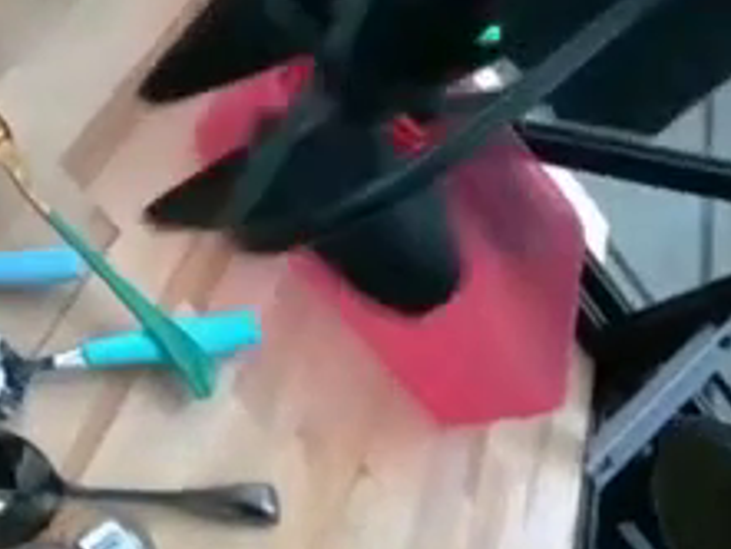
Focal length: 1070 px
- Pixel x=292, y=332 — depth?
(1) 334 millimetres (2) 560 millimetres
- 2
- How far is pixel x=329, y=365 from me, looking through this camera?
(1) 1718 millimetres (2) 2976 millimetres (3) 992 millimetres (4) 573 millimetres
- 4
- Estimate the distance from the camera to pixel x=269, y=358.
(1) 536 millimetres (2) 790 millimetres (3) 364 millimetres (4) 247 millimetres
- 1
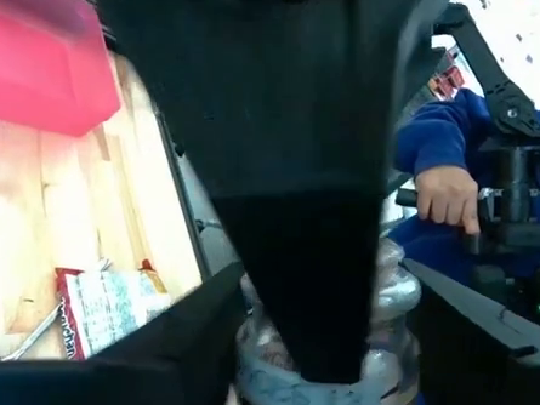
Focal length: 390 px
- The jar at x=386, y=303 — depth?
(1) 31 millimetres (2) 50 millimetres (3) 80 millimetres
- 3
- How far is pixel x=482, y=218 from me, looking through this camera?
(1) 485 millimetres (2) 296 millimetres
- 1
- Estimate the distance from the camera to pixel x=78, y=113.
(1) 284 millimetres (2) 711 millimetres (3) 449 millimetres (4) 1125 millimetres
- 3
